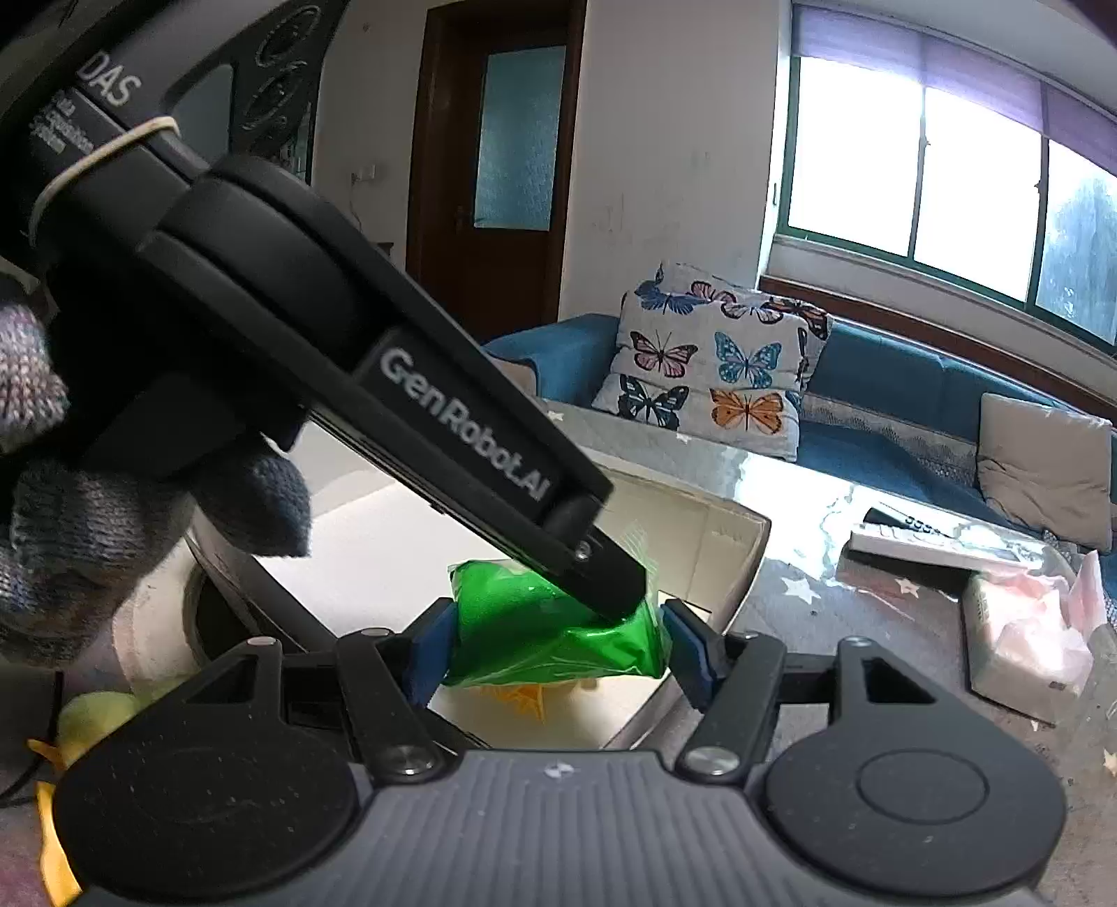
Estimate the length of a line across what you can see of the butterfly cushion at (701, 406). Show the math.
Actual span ~ 58.7 cm
Edge pixels: (603, 385), (798, 427)
Apparent span = sqrt((798 - 603)**2 + (427 - 385)**2) = 199 px
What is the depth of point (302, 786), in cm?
4.7
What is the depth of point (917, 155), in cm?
166.1
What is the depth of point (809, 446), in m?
1.417
